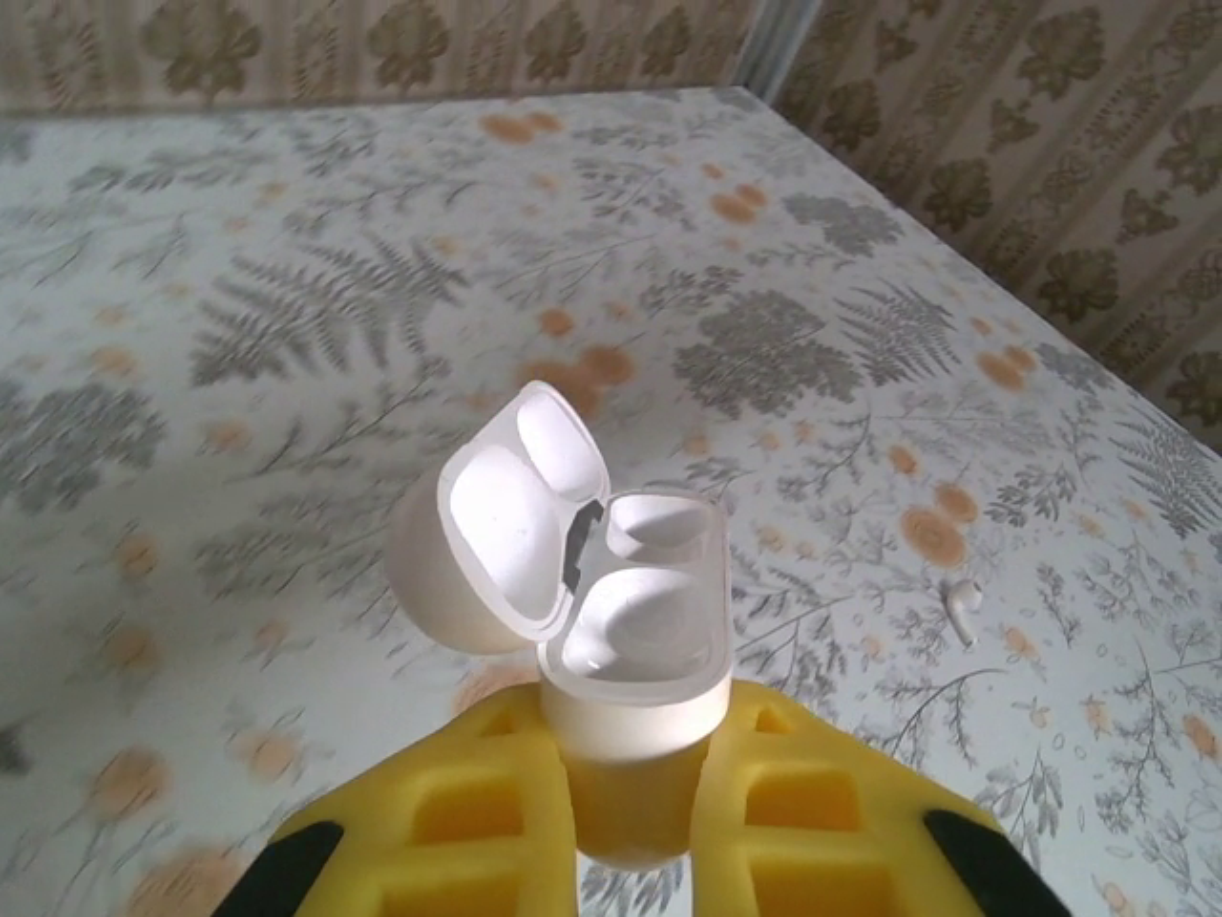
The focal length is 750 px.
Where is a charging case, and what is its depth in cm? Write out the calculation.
Pixel: (516, 549)
Endpoints: (444, 462), (727, 702)
Span in the image = sqrt((727 - 444)**2 + (702 - 462)**2) = 371 px
Real span ~ 3.9 cm
Distance from the camera = focal length * real span / span in the image = 750 * 3.9 / 371 = 7.9 cm
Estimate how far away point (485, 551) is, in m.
0.078
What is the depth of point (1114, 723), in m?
0.364
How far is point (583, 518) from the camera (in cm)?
10.7
